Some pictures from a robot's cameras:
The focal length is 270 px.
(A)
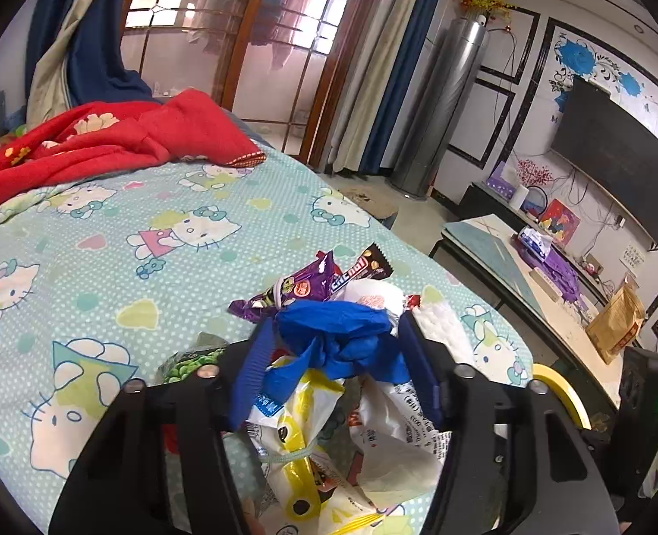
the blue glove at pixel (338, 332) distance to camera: 0.11 meters.
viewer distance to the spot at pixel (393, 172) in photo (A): 2.34 meters.
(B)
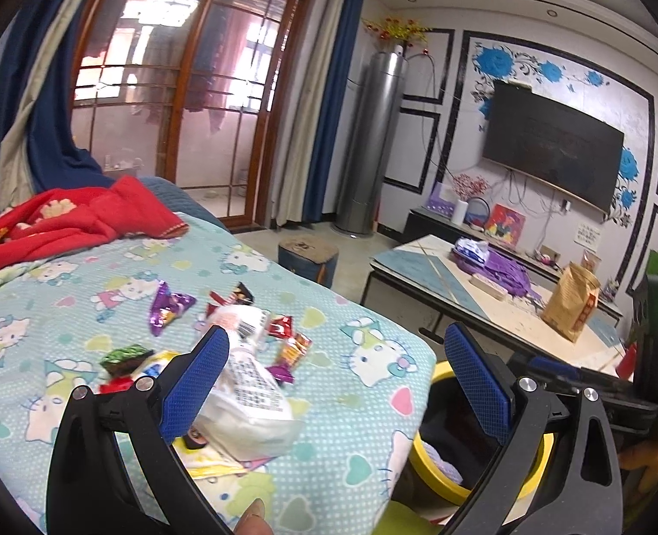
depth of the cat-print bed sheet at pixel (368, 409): 0.23 meters.
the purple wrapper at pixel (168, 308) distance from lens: 0.28 meters.
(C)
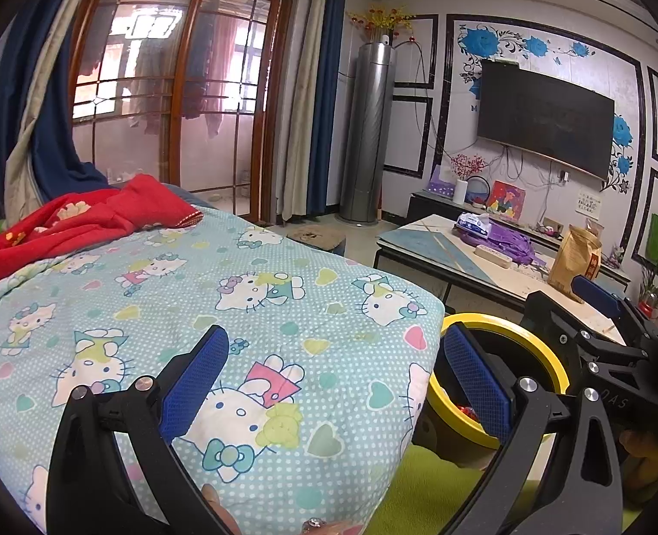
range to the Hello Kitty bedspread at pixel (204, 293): 0.32 meters.
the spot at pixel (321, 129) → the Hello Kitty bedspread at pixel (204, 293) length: 2.08 meters.
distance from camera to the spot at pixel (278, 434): 0.17 meters.
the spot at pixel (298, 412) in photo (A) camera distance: 0.11 meters.
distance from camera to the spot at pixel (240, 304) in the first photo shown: 0.21 meters.
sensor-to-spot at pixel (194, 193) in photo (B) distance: 1.78 meters.
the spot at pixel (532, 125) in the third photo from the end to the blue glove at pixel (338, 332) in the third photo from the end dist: 2.49 meters.
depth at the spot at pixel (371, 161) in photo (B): 2.24 meters.
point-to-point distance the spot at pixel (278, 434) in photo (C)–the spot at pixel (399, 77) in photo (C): 2.88 meters.
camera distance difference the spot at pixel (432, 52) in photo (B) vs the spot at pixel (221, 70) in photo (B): 0.40 meters.
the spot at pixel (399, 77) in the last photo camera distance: 2.09 meters.
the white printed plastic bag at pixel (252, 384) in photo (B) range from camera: 0.17 meters.
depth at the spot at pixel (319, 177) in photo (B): 2.18 meters.
